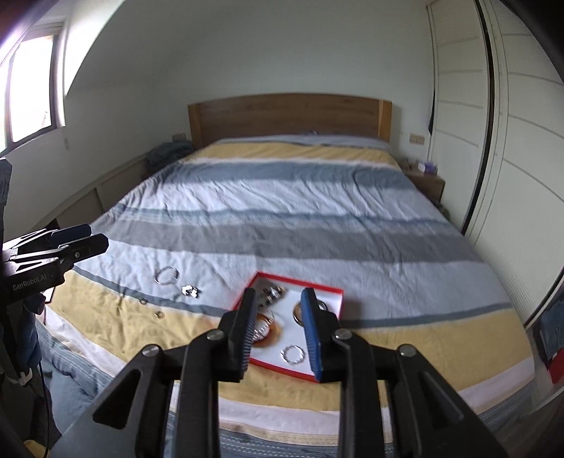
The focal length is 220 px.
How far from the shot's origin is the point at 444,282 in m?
0.451

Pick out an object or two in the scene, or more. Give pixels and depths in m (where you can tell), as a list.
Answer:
- red-rimmed white tray (335, 290): 0.441 m
- amber bangle (270, 333)
- silver ring-shaped bracelet (292, 354)
- wooden headboard (289, 114): 1.626 m
- nightstand (428, 183): 1.463 m
- striped bedspread (300, 218): 0.743 m

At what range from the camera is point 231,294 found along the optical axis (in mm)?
477

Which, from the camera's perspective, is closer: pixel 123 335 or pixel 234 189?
pixel 123 335

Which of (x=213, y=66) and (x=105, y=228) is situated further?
(x=213, y=66)

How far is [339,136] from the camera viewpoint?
153.0 cm

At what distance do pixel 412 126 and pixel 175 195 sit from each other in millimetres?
2025

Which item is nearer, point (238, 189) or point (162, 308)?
point (162, 308)

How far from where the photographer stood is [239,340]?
75 millimetres

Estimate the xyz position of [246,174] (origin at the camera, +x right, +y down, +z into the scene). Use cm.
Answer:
(-18.2, -34.6, 115.5)

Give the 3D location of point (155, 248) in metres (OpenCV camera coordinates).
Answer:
(-0.404, 0.037, 0.626)

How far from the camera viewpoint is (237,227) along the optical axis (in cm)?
70.4

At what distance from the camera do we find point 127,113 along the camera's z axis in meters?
1.343

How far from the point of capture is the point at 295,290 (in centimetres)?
48.2

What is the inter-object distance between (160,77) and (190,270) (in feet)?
7.109

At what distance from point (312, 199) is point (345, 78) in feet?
4.538

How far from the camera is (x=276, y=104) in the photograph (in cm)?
159.0

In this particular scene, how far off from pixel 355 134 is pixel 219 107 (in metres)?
1.232
